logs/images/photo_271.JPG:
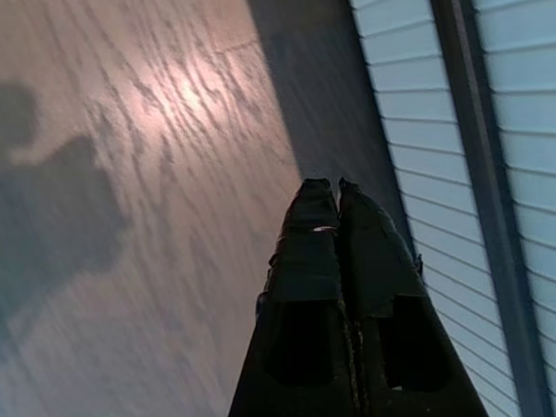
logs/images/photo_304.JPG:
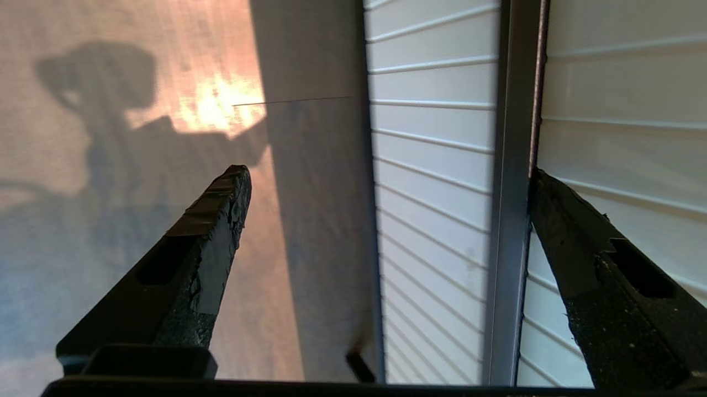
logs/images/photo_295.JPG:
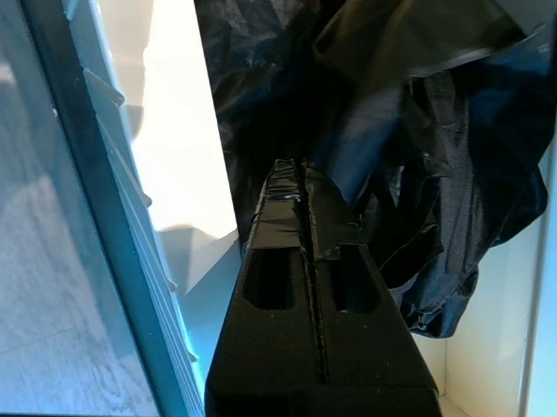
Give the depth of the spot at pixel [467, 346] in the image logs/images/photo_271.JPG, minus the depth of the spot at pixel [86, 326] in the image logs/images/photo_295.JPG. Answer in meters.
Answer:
-0.070 meters
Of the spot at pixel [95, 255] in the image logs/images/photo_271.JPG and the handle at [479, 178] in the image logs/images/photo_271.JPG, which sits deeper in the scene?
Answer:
the spot at pixel [95, 255] in the image logs/images/photo_271.JPG
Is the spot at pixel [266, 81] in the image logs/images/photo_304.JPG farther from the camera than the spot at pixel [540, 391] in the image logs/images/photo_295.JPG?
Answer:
yes
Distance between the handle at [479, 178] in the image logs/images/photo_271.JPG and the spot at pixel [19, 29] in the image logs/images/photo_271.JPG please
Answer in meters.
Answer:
around 0.386 meters
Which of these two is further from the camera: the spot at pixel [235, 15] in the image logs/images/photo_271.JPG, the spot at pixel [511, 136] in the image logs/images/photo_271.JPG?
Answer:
the spot at pixel [235, 15] in the image logs/images/photo_271.JPG
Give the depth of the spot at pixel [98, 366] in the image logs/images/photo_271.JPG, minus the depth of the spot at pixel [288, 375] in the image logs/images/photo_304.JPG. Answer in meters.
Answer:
0.123 meters
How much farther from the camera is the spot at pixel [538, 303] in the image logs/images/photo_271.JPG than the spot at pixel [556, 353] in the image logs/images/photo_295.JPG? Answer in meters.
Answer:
0.148 meters
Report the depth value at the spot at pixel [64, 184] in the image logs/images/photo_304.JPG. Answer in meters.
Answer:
around 0.289 meters
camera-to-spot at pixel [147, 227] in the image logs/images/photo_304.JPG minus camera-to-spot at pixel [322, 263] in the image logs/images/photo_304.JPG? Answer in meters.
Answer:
around -0.083 meters
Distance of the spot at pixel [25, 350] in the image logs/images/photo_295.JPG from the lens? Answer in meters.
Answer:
around 0.499 meters
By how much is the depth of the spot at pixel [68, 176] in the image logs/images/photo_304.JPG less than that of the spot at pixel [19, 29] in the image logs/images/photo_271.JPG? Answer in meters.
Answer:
0.203 meters
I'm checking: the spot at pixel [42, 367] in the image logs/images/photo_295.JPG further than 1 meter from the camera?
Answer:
no
